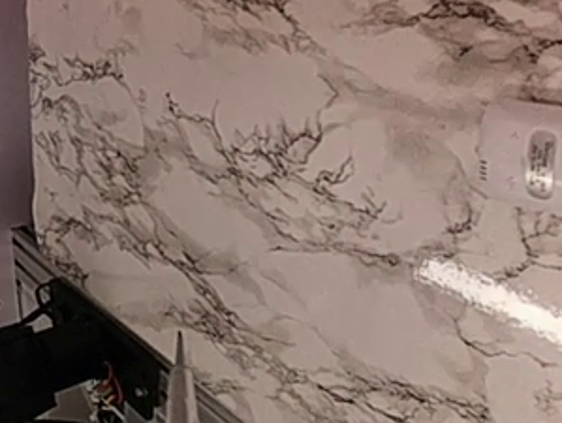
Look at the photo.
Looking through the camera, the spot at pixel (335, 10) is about 0.338 metres away.
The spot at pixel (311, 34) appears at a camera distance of 0.355 metres.
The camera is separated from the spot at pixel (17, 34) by 0.667 metres.
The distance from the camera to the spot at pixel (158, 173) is 0.490 metres.
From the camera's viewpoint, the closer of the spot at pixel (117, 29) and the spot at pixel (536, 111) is the spot at pixel (536, 111).
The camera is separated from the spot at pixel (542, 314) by 0.288 metres.
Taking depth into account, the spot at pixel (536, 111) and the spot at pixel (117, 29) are 0.346 metres apart.
